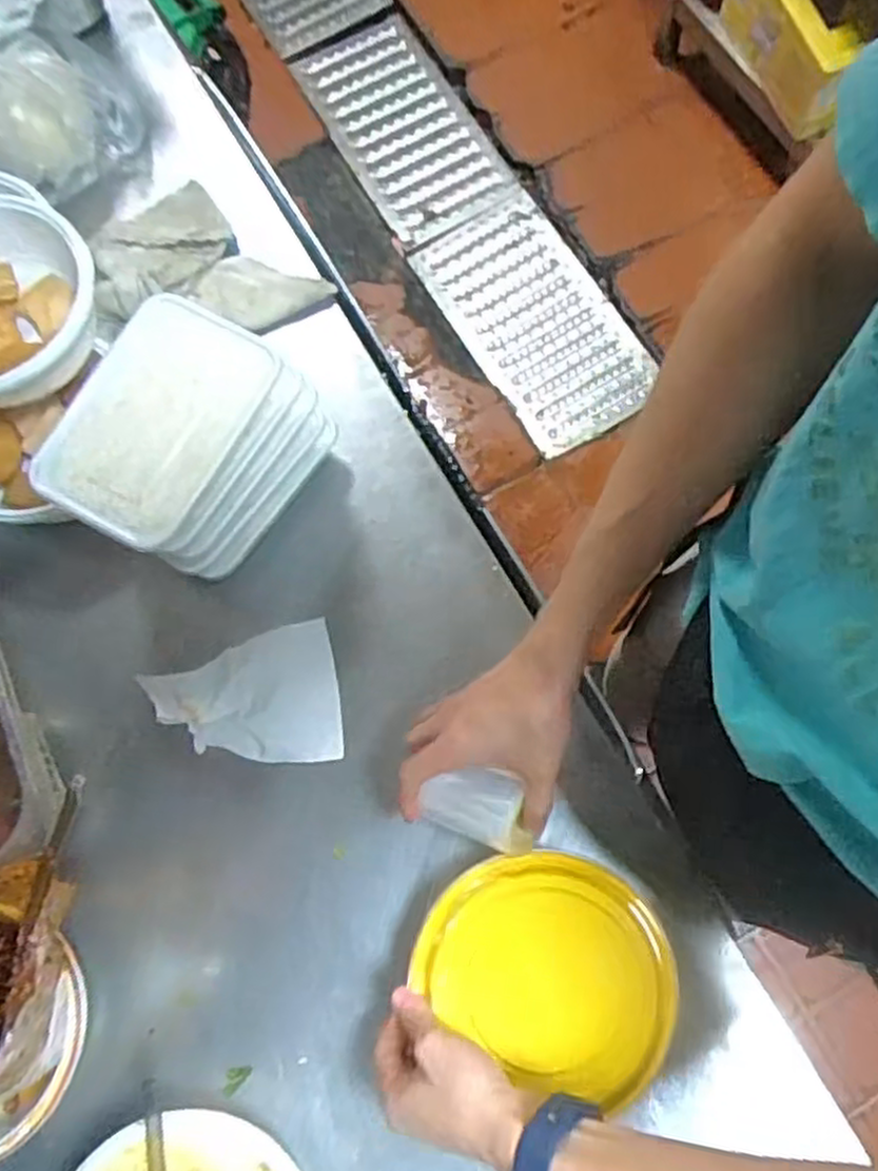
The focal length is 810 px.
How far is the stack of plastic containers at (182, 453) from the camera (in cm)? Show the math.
Edge pixels: (259, 337), (115, 541)
Actual size ≈ 18.4 cm
Apparent size = √((259 − 115)² + (541 − 337)²) = 250 px
Depth = focal length × actual size ÷ apparent size = 810 × 18.4 ÷ 250 = 59.6 cm
